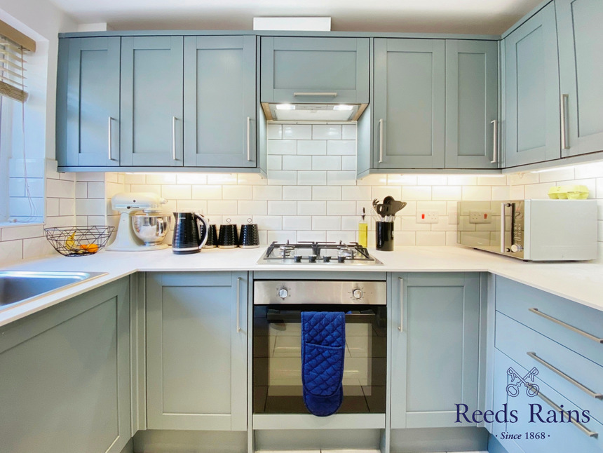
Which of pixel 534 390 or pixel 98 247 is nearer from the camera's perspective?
pixel 534 390

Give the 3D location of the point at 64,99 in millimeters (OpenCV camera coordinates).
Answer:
(-1389, -741, 1686)

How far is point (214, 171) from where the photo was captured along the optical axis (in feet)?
5.59

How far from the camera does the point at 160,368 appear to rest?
140 cm

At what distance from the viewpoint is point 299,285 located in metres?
1.41

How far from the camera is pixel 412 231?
205cm

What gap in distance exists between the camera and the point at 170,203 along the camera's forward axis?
2.02 meters

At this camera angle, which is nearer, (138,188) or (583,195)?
(583,195)

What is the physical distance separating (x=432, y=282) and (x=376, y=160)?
0.74 metres

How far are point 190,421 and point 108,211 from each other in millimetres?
1349

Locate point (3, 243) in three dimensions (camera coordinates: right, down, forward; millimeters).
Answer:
(-1473, 85, 1426)

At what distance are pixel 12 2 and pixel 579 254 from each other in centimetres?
309

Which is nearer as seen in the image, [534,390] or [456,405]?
[534,390]

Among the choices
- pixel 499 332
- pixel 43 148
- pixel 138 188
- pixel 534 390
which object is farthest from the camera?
pixel 138 188

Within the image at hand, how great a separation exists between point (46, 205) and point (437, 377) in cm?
231

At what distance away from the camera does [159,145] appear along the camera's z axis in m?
1.69

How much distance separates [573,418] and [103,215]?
96.8 inches

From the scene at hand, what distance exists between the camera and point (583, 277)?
3.86 feet

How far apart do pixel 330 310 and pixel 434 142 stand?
115 centimetres

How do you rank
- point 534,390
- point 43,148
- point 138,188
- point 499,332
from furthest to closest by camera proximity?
point 138,188, point 43,148, point 499,332, point 534,390

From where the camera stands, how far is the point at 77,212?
184 centimetres

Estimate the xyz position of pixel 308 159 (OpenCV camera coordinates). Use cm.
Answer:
(5, -47, 203)

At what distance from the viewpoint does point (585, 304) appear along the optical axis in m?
0.89
